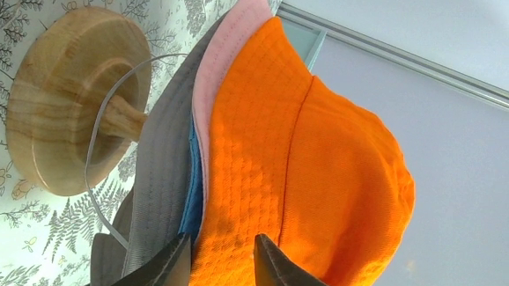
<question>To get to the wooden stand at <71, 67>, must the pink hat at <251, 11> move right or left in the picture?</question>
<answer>left</answer>
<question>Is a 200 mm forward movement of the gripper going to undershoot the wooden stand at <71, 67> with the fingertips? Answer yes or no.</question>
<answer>no</answer>
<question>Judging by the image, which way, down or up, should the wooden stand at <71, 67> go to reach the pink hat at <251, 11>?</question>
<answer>up</answer>
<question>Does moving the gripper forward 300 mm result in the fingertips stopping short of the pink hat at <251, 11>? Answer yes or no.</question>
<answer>no</answer>
